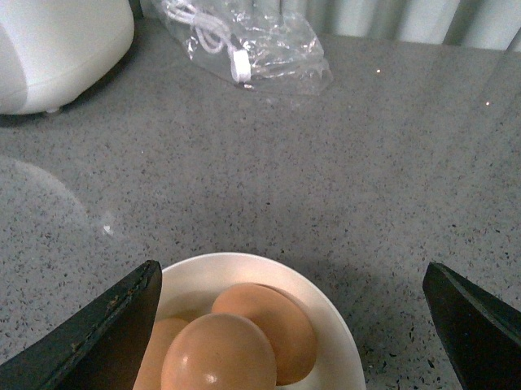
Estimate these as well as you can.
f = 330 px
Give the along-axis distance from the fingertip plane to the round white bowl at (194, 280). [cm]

4.8 cm from the fingertips.

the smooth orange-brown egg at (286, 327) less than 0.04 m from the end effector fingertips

no

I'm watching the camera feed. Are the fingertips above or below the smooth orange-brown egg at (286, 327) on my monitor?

In the image, the fingertips are above the smooth orange-brown egg at (286, 327).

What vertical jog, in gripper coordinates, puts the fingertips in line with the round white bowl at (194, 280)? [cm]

The gripper's vertical error to the round white bowl at (194, 280), expressed in its own frame, is 5.1 cm down.

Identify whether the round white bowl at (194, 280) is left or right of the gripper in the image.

The answer is left.

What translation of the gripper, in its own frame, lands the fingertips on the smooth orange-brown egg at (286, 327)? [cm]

Shift 0.4 cm to the right, 5.7 cm down and 2.5 cm forward.

